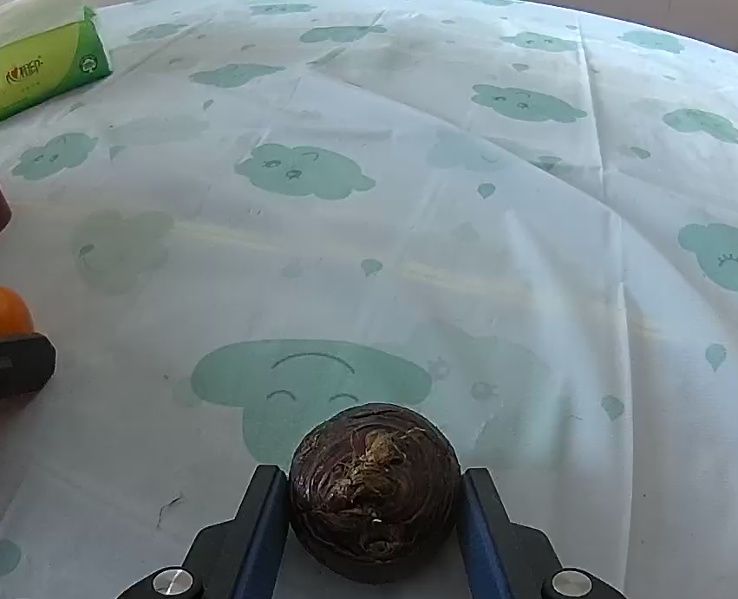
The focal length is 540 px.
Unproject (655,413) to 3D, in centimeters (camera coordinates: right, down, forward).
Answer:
(8.4, 3.2, 13.7)

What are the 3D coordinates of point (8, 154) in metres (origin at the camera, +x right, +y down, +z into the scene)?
(-0.240, -0.102, 0.290)

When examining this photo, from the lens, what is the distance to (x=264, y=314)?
0.173 meters

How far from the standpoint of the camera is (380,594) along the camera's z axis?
10.9 cm

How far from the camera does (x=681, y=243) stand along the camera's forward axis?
0.191 m

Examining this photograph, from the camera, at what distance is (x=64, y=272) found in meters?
0.196

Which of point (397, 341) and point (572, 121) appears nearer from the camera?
point (397, 341)

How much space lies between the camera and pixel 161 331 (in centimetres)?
17.1

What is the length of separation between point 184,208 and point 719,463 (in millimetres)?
221

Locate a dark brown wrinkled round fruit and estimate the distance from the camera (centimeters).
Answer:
(375,493), 10.3 centimeters

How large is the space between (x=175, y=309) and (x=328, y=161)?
0.102 meters

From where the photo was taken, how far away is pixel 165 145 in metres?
0.265

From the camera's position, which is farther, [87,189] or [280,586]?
[87,189]

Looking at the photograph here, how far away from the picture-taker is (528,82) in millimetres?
305

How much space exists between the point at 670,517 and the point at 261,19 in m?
0.479

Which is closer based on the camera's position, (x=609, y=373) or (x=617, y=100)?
(x=609, y=373)

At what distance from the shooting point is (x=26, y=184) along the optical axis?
25.5 centimetres
